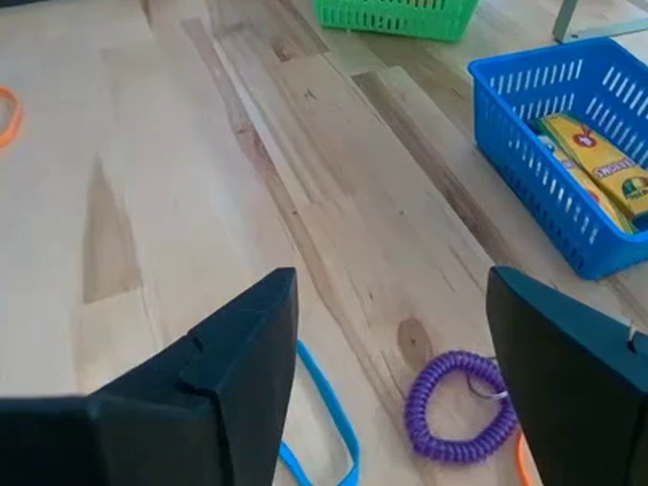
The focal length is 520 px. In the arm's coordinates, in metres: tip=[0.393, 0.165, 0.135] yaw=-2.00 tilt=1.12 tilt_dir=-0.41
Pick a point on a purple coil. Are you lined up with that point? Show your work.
Purple coil: at (447, 451)
Going straight down, the gripper lands at: (391, 482)
Offset right in the picture: about 0.024 m
Offset up in the picture: about 0.010 m
Picture right, in the arm's axes = (cos(yaw), sin(yaw)) = (cos(-2.00), sin(-2.00)) = (-0.416, -0.909)
Picture up, in the arm's axes = (-sin(yaw), cos(yaw)) = (0.909, -0.416)
Move = offset right * picture right + offset up * picture up = 0.024 * (-0.416, -0.909) + 0.010 * (0.909, -0.416) = (-0.001, -0.026) m
Target = tip + move = (0.393, 0.165) + (-0.001, -0.026) = (0.392, 0.139) m
Length of the move = sqrt((-0.001)^2 + (-0.026)^2) = 0.026 m
Lined up (within 0.02 m)? 0.026 >= 0.02, so no
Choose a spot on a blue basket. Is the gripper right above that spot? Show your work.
Blue basket: at (584, 78)
Going straight down, the gripper lands at: (391, 482)
Offset right in the picture: about 0.146 m
Offset up in the picture: about 0.248 m
Picture right, in the arm's axes = (cos(yaw), sin(yaw)) = (cos(-2.00), sin(-2.00)) = (-0.416, -0.909)
Picture up, in the arm's axes = (-sin(yaw), cos(yaw)) = (0.909, -0.416)
Move = offset right * picture right + offset up * picture up = 0.146 * (-0.416, -0.909) + 0.248 * (0.909, -0.416) = (0.165, -0.236) m
Target = tip + move = (0.393, 0.165) + (0.165, -0.236) = (0.558, -0.071) m
Length of the move = sqrt(0.165^2 + (-0.236)^2) = 0.288 m
Lined up (within 0.02 m)? 0.288 >= 0.02, so no
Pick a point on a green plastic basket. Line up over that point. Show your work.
Green plastic basket: at (386, 2)
Going straight down, the gripper lands at: (391, 482)
Offset right in the picture: about 0.011 m
Offset up in the picture: about 0.350 m
Picture right, in the arm's axes = (cos(yaw), sin(yaw)) = (cos(-2.00), sin(-2.00)) = (-0.416, -0.909)
Picture up, in the arm's axes = (-sin(yaw), cos(yaw)) = (0.909, -0.416)
Move = offset right * picture right + offset up * picture up = 0.011 * (-0.416, -0.909) + 0.350 * (0.909, -0.416) = (0.314, -0.156) m
Target = tip + move = (0.393, 0.165) + (0.314, -0.156) = (0.707, 0.009) m
Length of the move = sqrt(0.314^2 + (-0.156)^2) = 0.351 m
Lined up already (within 0.02 m)? 0.351 >= 0.02, so no
